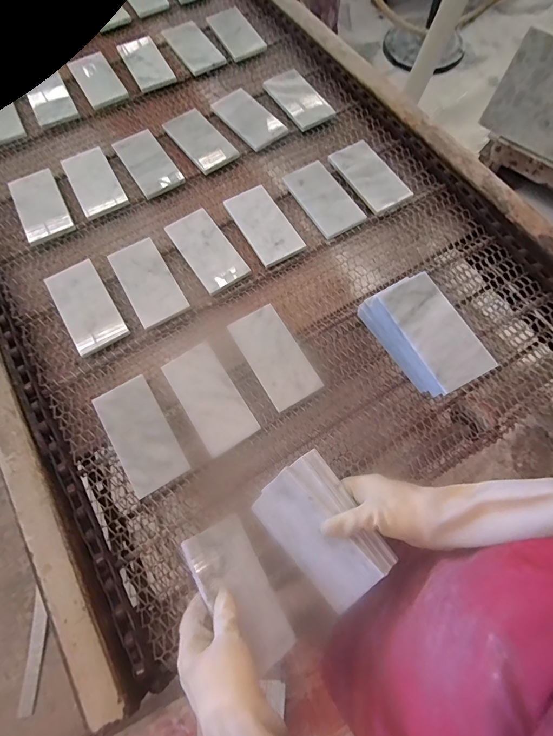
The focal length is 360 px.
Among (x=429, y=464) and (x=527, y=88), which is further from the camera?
(x=527, y=88)

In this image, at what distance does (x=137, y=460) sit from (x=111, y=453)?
0.04 meters

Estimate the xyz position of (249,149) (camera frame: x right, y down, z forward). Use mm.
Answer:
(-49, -402, 666)

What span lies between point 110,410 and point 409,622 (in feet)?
1.40

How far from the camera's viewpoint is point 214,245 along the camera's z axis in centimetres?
58.0

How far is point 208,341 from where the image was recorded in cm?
53.9

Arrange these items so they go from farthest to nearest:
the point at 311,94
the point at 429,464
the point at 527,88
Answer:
1. the point at 527,88
2. the point at 311,94
3. the point at 429,464

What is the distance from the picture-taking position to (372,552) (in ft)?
1.27

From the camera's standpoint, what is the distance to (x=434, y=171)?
638mm

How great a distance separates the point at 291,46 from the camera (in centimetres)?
75.8

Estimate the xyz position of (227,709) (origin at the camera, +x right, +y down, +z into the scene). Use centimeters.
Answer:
(-3.9, 27.3, 29.0)

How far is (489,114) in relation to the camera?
1.34m

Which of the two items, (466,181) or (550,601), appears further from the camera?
(466,181)

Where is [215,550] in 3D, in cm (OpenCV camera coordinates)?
(-7.1, 21.1, 41.7)

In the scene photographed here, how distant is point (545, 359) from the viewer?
0.53 meters

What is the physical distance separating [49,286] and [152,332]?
178 millimetres

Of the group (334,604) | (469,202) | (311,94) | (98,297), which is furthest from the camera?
(311,94)

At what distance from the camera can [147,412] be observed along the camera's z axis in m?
0.49

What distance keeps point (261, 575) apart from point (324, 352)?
302mm

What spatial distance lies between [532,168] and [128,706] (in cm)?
190.4

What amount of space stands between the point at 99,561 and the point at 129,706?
14.9 centimetres

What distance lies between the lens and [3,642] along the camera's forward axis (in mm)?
1023

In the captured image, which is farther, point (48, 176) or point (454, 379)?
point (48, 176)
